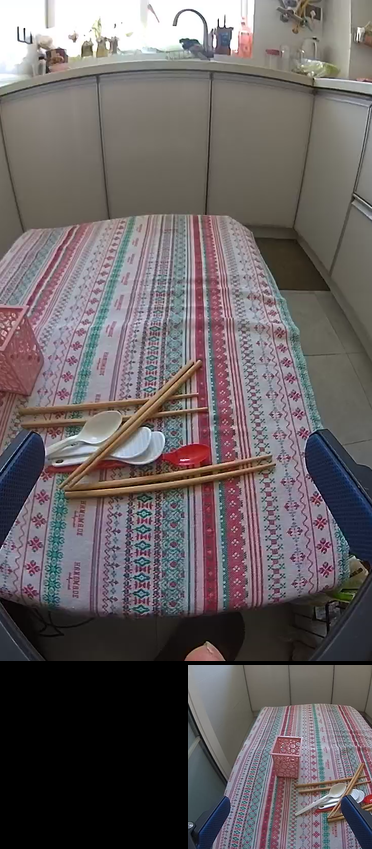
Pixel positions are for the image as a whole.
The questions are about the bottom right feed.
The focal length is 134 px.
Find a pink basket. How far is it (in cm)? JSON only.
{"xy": [287, 759], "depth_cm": 33.9}
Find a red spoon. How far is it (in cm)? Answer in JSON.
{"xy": [370, 798], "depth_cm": 31.9}
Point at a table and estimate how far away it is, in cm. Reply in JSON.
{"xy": [264, 844], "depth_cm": 26.3}
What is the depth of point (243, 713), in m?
1.066
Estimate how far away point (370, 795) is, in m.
0.327
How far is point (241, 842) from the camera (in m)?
0.264
